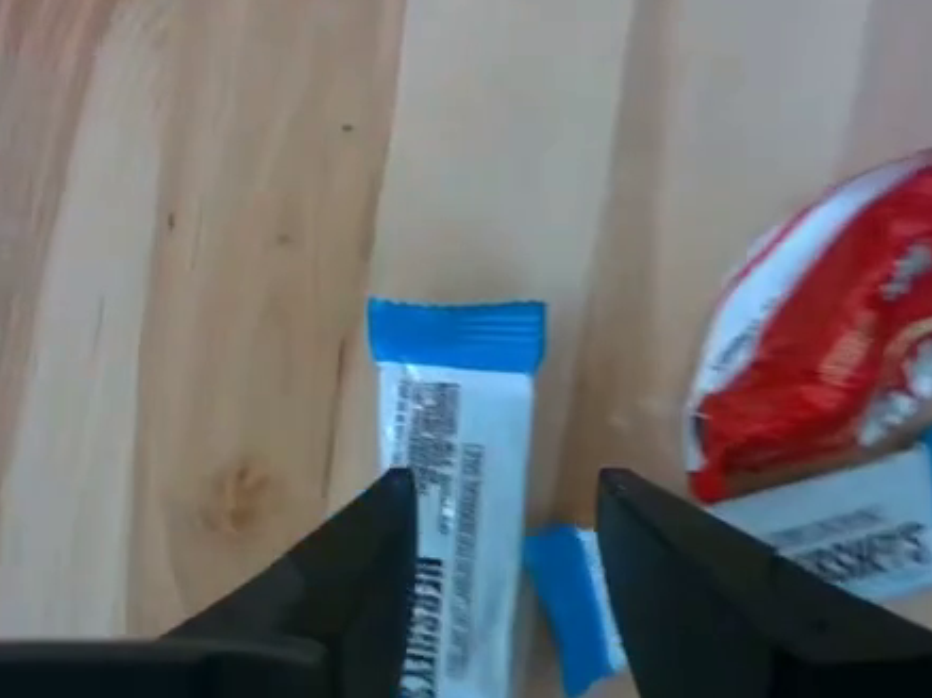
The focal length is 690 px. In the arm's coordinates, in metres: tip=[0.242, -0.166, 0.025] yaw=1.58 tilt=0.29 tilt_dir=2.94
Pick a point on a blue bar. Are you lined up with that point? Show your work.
Blue bar: at (452, 528)
Going straight down, the gripper lands at: (494, 471)
Error right in the picture ~ -0.008 m
Error up in the picture ~ -0.012 m
Picture right, in the arm's axes = (cos(yaw), sin(yaw)) = (cos(1.58), sin(1.58)) = (-0.009, 1.000)
Picture up, in the arm's axes = (-sin(yaw), cos(yaw)) = (-1.000, -0.009)
Move = error right * picture right + error up * picture up = -0.008 * (-0.009, 1.000) + (-0.012) * (-1.000, -0.009) = (0.012, -0.008) m
Goal = tip + move = (0.242, -0.166) + (0.012, -0.008) = (0.254, -0.174) m
Distance to move = sqrt(0.012**2 + (-0.008)**2) = 0.014 m
Lined up (within 0.02 m)? 0.014 < 0.02, so yes
